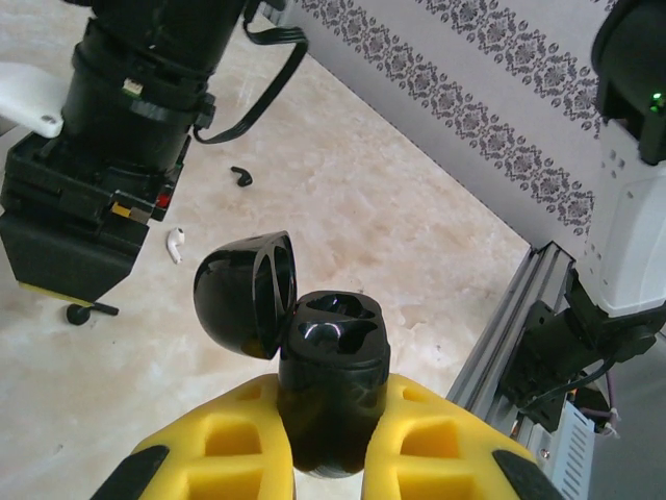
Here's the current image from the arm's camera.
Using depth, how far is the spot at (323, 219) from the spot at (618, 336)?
32.3 centimetres
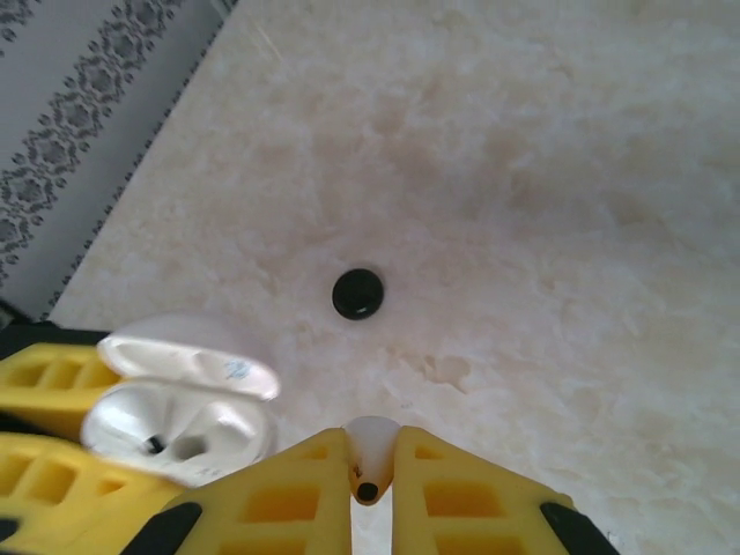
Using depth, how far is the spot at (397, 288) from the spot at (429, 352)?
6.8 centimetres
